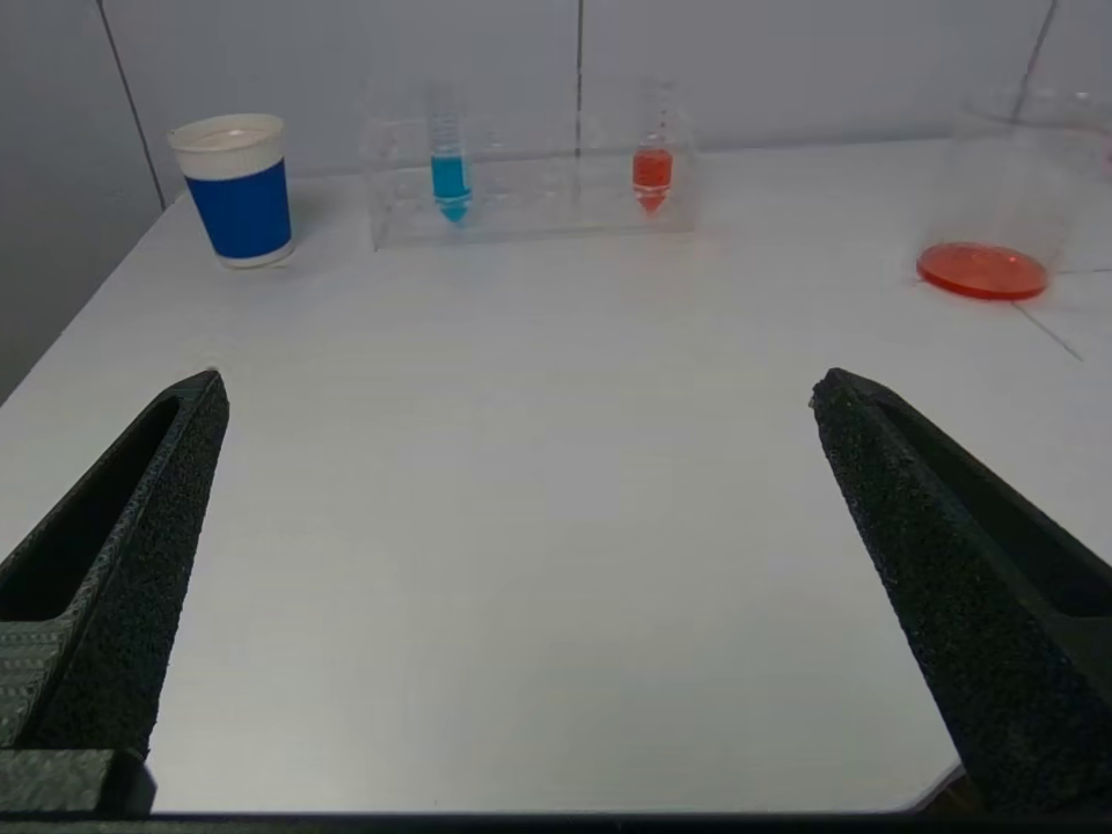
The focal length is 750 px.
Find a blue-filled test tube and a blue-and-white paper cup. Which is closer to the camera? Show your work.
Blue-filled test tube: pixel (443, 114), depth ≈ 68.7 cm
Blue-and-white paper cup: pixel (226, 146), depth ≈ 49.8 cm
Depths: 49.8 < 68.7
Answer: blue-and-white paper cup
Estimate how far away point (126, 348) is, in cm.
47.4
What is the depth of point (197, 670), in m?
0.28
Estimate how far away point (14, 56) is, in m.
0.65
